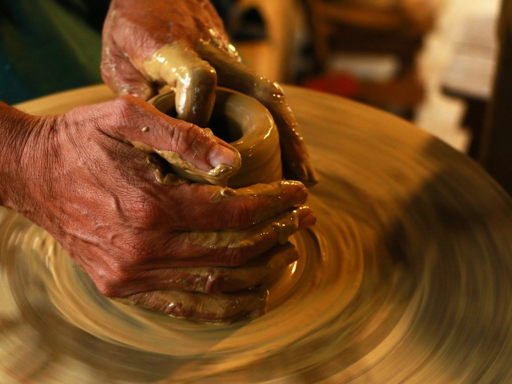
Can I get the width of the clay vessel (millimeters)? Just the number.
85
What is the depth value of the clay vessel (millimeters)? Just the number.
552
